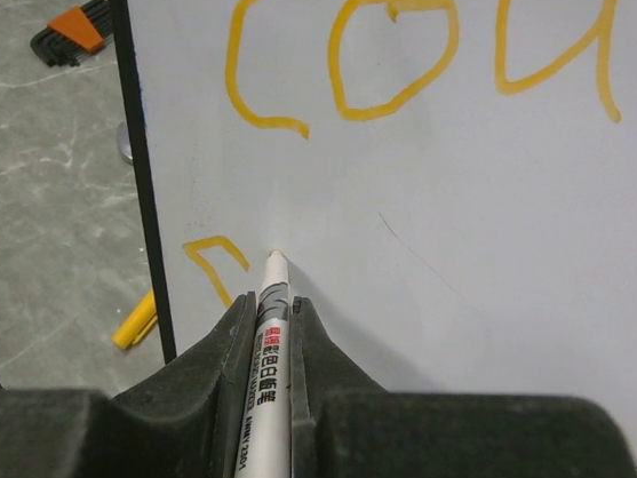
Query: Depth to the white marker at 269,352, please. (Unit: cm) Format: JSON
Result: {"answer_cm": 11.6}
Query: Which one is less deep in the scene, the short orange stroke at 220,284 or the spot at 331,85? Format: JSON
Result: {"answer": "spot at 331,85"}
Query: Order the spot at 369,42 and the whiteboard at 509,226 by distance to the camera: which is closest? Format: JSON
Result: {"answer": "spot at 369,42"}
Query: please estimate depth for the spot at 608,324
(Unit: cm) Format: JSON
Result: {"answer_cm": 21.9}
Query: Need to know if the spot at 186,318 is further from the camera than the spot at 572,15. Format: JSON
Result: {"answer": true}
